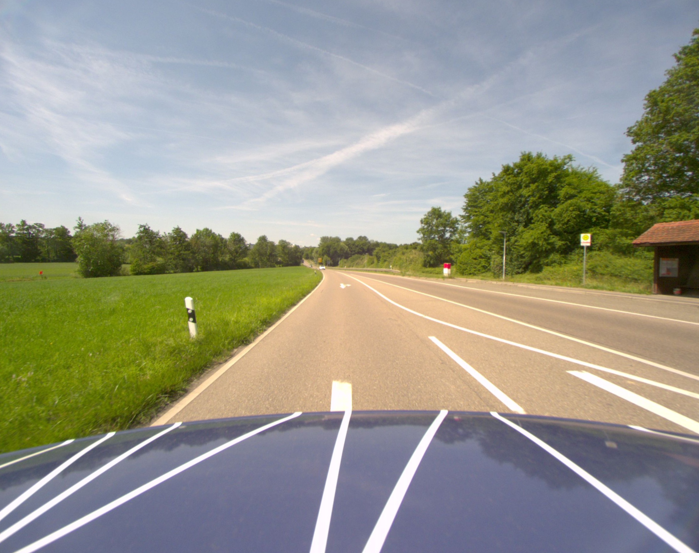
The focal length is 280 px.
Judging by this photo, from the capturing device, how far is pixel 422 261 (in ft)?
133

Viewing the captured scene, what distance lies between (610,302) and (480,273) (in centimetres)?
1855

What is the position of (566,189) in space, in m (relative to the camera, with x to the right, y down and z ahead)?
(15.73, -6.29, 20.33)

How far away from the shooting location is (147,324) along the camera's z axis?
7.85 metres

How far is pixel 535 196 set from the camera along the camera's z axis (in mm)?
22282

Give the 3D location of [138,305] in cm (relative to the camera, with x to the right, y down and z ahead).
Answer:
(-835, 114, 1128)

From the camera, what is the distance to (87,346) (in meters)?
5.61

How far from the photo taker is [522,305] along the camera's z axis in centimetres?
1070

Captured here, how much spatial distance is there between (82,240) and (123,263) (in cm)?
1261

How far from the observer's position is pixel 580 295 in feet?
43.7

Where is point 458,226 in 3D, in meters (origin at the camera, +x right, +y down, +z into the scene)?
(15.63, -7.22, 40.49)

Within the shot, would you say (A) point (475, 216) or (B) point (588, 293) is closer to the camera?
(B) point (588, 293)

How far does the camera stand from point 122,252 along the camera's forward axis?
221 ft

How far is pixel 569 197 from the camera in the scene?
22033 mm

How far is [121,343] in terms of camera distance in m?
6.02

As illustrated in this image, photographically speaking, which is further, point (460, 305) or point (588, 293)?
point (588, 293)

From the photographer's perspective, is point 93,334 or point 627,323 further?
point 627,323

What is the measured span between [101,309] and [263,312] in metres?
5.57

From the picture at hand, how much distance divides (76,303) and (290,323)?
1050 centimetres

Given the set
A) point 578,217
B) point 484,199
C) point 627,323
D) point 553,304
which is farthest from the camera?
point 484,199

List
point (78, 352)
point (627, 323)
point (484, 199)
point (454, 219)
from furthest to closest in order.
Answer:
point (454, 219) → point (484, 199) → point (627, 323) → point (78, 352)

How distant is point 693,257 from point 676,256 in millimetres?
712

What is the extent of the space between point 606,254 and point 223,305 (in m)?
23.2
